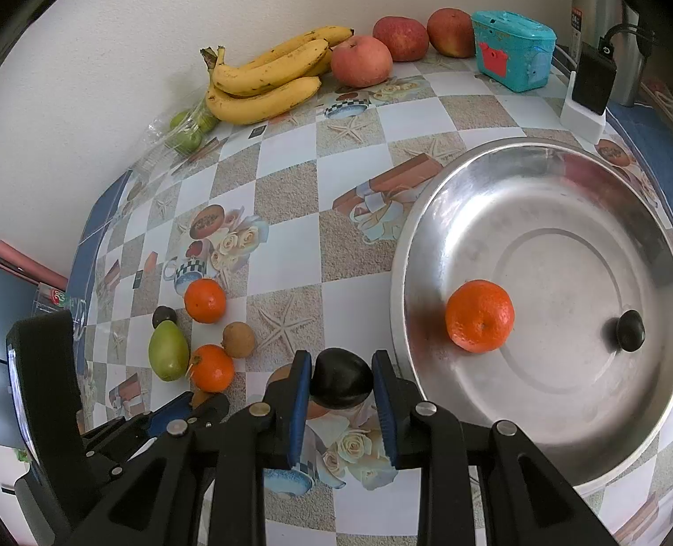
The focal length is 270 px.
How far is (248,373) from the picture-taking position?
0.630 ft

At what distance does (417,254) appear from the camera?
0.15 metres

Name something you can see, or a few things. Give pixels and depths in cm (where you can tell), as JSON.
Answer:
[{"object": "teal box", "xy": [513, 51]}, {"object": "steel plate", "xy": [428, 206], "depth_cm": 15.7}, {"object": "small dark fruit", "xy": [630, 331]}, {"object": "white stand", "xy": [582, 120]}, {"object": "dark rounded fruit", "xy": [342, 379], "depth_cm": 10.9}]

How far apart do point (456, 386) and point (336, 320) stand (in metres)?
0.09

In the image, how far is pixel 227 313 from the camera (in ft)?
0.72

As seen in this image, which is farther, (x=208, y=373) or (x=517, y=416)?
(x=208, y=373)

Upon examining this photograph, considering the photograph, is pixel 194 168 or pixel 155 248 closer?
pixel 155 248

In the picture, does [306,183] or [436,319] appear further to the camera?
[306,183]

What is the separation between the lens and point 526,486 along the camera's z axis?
4.2 cm

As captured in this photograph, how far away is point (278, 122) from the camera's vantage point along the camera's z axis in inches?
11.63

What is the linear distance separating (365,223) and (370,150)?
3.11 inches

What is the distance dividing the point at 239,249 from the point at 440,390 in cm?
20.1

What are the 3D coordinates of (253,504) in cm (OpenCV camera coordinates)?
(-1.8, 4.9, 4.0)

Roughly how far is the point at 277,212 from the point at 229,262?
0.06m

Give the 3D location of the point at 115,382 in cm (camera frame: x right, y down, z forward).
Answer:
(-29.2, 13.8, 24.8)

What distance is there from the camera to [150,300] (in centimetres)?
26.8

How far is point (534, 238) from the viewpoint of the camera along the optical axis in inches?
6.14

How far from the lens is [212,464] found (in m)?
0.06
